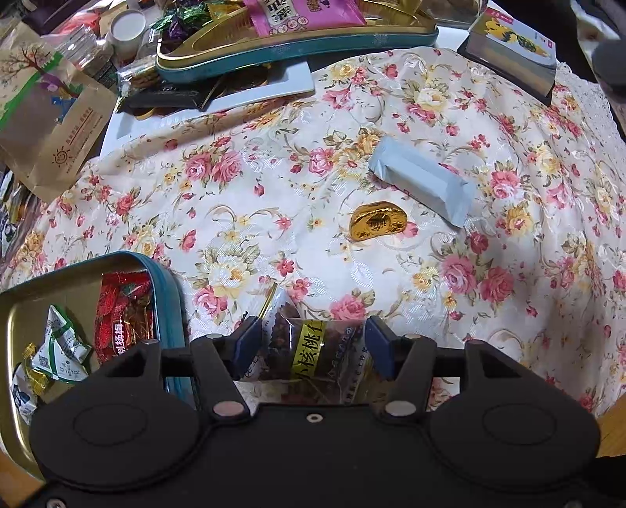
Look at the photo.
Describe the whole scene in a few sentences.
A black gripper holds a clear and dark wrapped package with a yellow-green label over a floral cloth. A pale blue wrapped bar and a small brown piece of food lie on the cloth, and a tray of wrapped items sits at the left. More packages and another tray are crowded along the far edge.
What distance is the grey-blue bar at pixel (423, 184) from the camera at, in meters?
0.179 m.
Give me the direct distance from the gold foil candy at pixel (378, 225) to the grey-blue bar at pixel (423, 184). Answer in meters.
0.041 m.
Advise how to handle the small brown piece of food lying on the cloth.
Grip it gently to avoid crumbling.
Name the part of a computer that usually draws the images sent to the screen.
The graphics processor (GPU)
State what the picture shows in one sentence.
The picture shows a black gripper grasping a packaged item above a flowery cloth with snacks and trays around it.
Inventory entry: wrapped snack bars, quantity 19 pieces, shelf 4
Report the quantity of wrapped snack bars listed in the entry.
The listed quantity is 19 pieces.
